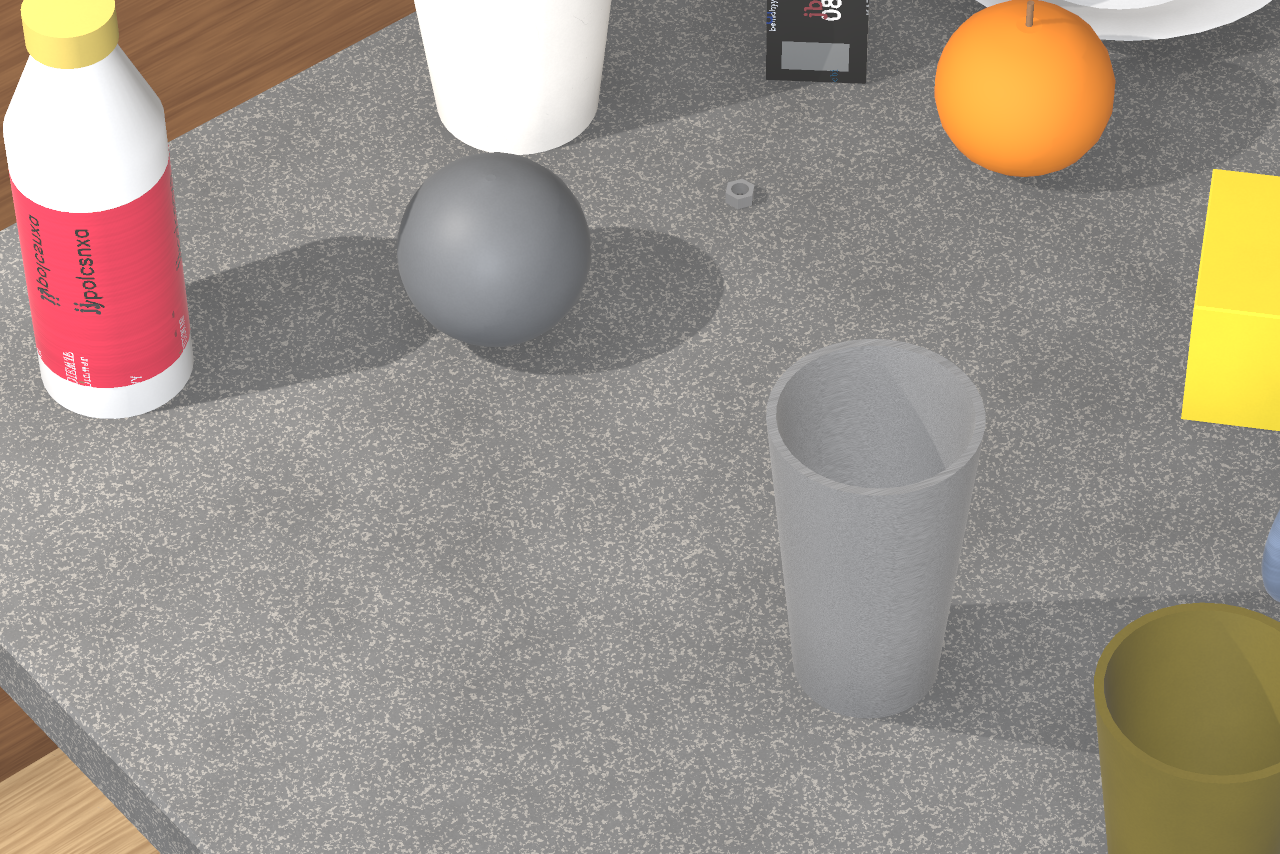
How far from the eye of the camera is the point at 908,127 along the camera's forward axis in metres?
1.564

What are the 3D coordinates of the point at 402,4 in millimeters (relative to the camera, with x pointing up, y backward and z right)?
(204, -2070, -114)

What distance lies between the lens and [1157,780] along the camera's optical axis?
124.6 centimetres

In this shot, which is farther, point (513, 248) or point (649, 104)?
point (649, 104)

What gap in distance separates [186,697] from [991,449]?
0.285 metres

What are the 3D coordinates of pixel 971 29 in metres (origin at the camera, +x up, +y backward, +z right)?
(0.141, -1.520, 0.117)

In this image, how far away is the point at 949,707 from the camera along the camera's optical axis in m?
1.371

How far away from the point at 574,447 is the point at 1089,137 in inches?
8.72

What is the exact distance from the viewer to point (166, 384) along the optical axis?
1465 millimetres

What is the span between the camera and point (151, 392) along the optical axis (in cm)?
146.2

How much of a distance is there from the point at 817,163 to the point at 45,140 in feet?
1.005

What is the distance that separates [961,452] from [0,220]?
76.3 cm

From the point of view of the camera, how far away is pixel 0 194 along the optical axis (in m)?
1.960

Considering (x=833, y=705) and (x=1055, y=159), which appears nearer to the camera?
(x=833, y=705)

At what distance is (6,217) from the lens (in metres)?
1.971

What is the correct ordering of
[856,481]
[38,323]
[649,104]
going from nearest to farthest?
[856,481], [38,323], [649,104]

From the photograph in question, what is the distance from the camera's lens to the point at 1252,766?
1313 millimetres
